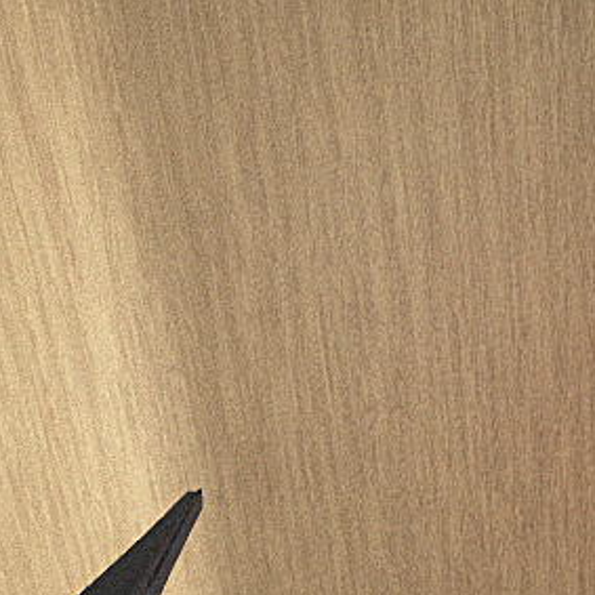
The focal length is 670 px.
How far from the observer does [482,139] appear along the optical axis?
96.7cm

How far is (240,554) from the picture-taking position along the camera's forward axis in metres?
1.139

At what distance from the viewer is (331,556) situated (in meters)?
1.123

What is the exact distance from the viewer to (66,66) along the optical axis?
1.010 m

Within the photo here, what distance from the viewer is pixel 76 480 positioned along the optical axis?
44.90 inches

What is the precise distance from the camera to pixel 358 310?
3.395ft

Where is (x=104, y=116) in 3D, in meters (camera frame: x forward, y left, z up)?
(1.018, 0.276, 0.258)

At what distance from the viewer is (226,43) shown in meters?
0.980

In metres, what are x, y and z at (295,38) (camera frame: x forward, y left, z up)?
(0.969, 0.000, 0.359)

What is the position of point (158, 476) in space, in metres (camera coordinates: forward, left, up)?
(1.124, 0.227, -0.298)

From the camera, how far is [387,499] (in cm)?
109.2

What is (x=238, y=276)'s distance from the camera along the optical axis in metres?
1.044
